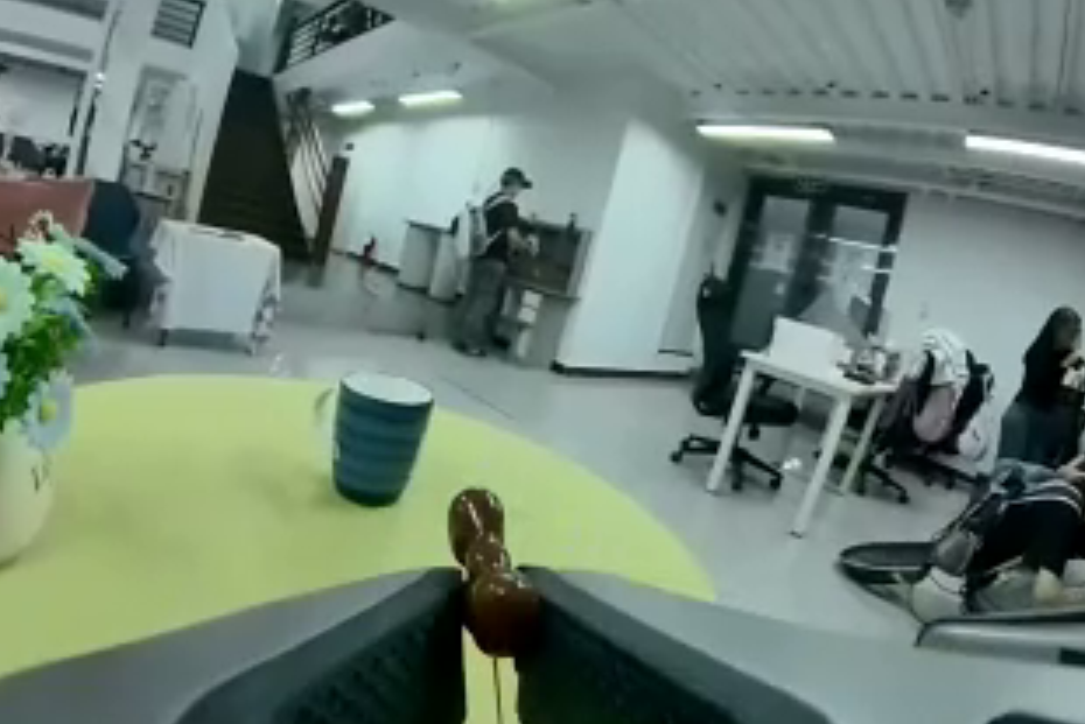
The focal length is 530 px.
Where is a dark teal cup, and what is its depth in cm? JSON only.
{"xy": [379, 438], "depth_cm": 40.8}
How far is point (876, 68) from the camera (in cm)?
335.1
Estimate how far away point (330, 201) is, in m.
5.42
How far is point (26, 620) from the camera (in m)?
0.20
